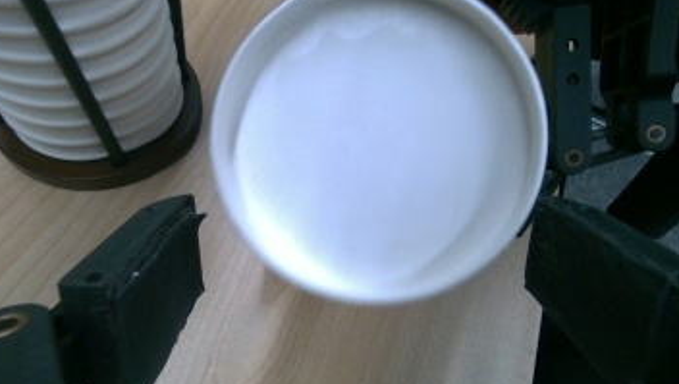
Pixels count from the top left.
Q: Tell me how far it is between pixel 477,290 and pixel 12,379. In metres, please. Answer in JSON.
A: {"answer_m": 0.201}
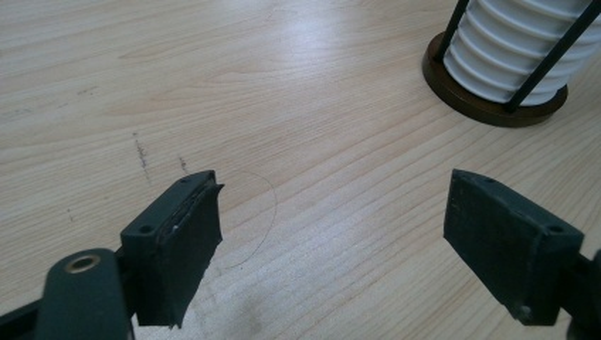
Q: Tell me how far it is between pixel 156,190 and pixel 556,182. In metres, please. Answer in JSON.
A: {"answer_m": 0.249}
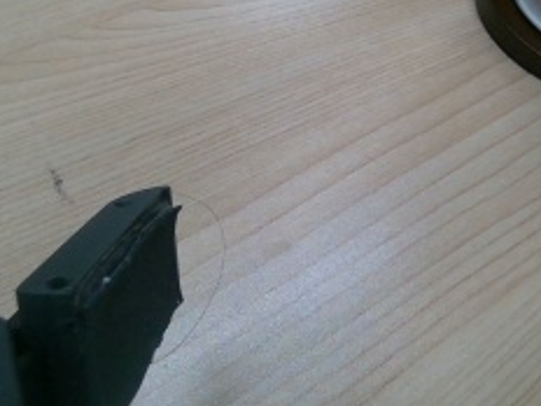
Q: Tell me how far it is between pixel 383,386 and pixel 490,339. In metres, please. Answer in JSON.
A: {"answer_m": 0.038}
